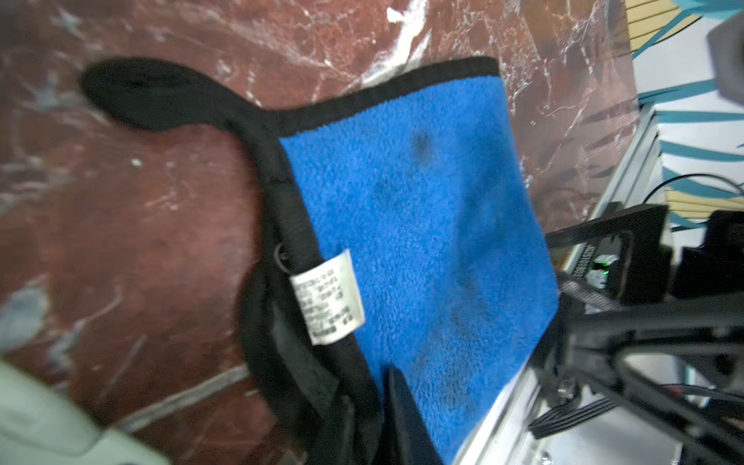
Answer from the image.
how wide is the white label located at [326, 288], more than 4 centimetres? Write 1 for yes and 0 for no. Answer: 0
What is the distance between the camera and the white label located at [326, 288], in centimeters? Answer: 7.9
